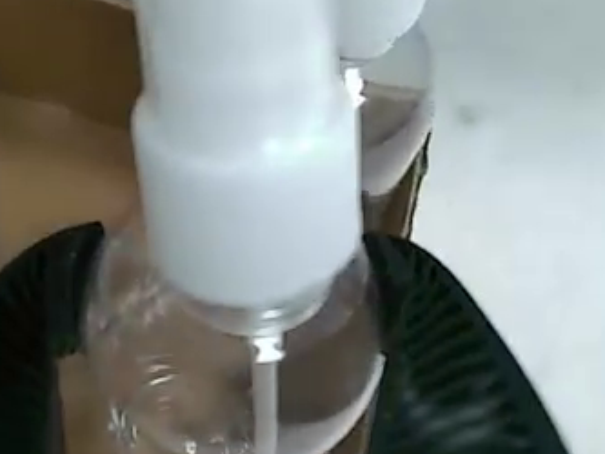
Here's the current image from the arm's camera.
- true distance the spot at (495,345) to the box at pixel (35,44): 15.9 cm
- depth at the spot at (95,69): 22.0 cm
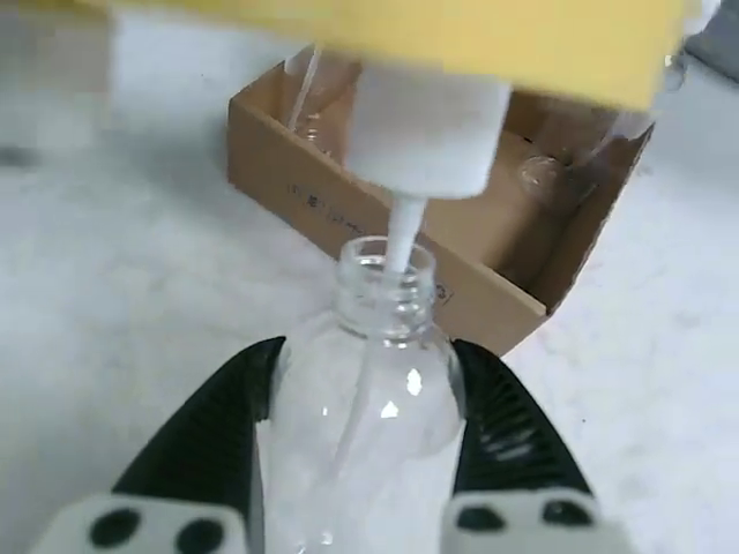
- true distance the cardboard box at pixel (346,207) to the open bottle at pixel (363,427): 11.2 cm
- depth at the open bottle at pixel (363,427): 12.4 cm
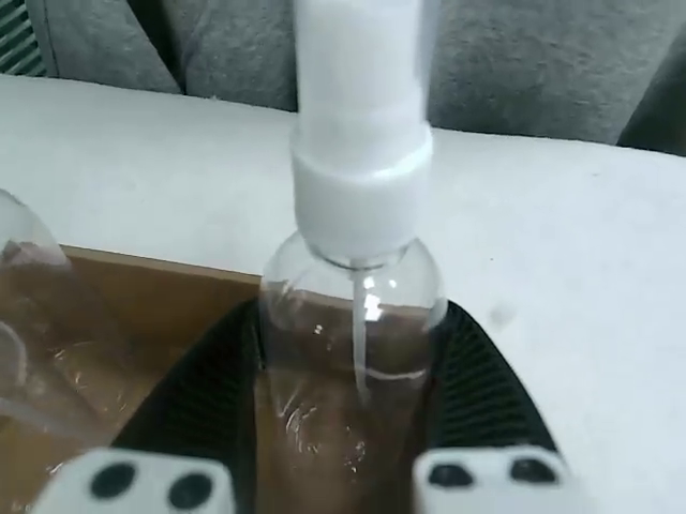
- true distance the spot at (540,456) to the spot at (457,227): 16.7 cm
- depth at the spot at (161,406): 8.9 cm
